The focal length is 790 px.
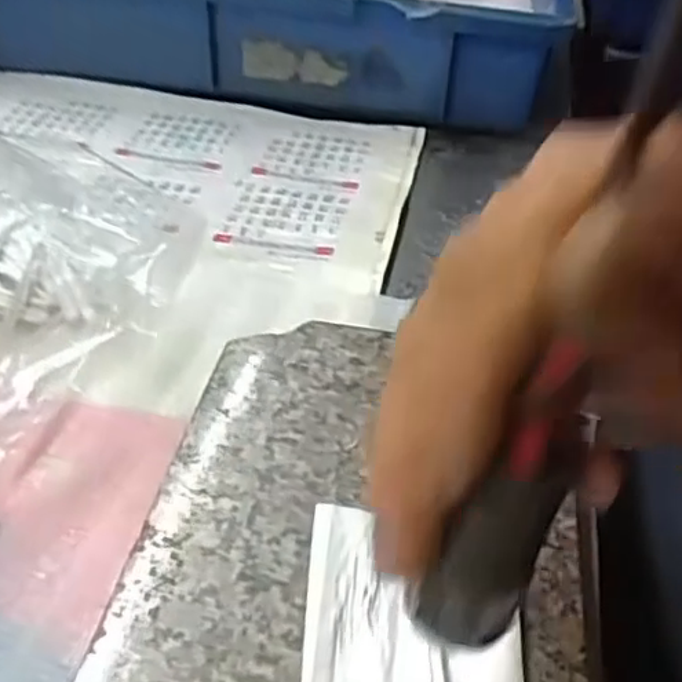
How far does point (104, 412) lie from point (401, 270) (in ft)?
0.54

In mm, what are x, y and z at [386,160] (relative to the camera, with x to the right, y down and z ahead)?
(28, -107, 491)

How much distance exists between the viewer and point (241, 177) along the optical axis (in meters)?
0.47

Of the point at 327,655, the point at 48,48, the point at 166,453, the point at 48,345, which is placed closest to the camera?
the point at 327,655

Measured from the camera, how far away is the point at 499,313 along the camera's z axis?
0.417 ft

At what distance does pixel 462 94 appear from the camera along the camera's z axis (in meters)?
0.51

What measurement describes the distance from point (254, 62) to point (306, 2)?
2.11 inches

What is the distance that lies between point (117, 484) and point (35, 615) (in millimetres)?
55

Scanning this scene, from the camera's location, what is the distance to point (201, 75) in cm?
53.4

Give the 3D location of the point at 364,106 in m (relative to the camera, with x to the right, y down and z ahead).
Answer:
(0.016, -0.150, 0.534)

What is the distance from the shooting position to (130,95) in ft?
1.78

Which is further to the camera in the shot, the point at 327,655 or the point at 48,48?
the point at 48,48

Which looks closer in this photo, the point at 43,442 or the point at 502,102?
the point at 43,442

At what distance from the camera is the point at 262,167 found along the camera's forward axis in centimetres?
48.1

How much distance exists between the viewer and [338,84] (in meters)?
0.53

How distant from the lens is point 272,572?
0.23 metres

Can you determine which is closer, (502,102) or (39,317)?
(39,317)

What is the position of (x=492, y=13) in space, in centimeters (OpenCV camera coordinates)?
(8.6, -18.3, 46.7)

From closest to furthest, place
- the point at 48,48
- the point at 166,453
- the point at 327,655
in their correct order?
the point at 327,655 < the point at 166,453 < the point at 48,48

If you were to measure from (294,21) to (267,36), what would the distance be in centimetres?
2.0

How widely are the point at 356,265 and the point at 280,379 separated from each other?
12.5 cm

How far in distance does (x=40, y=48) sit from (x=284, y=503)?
0.42 metres

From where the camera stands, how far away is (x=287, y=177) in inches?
18.53
